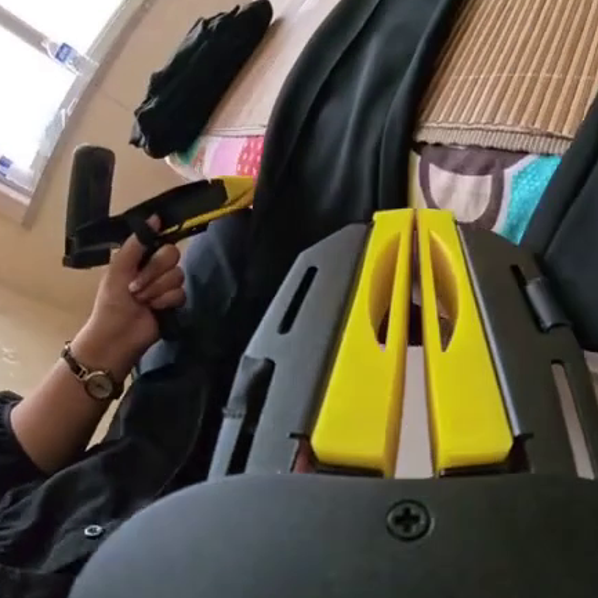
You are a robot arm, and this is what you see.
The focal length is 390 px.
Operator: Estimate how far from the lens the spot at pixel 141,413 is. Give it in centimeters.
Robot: 37.3 centimeters.
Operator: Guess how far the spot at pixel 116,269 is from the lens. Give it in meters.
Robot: 0.345 meters.
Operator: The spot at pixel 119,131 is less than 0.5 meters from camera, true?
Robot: Nope.
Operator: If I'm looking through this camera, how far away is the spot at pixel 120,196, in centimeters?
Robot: 136.9 centimeters.
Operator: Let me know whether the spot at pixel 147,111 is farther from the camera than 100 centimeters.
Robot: Nope.
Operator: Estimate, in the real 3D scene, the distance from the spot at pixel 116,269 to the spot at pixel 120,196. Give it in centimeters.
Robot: 118.8 centimeters.
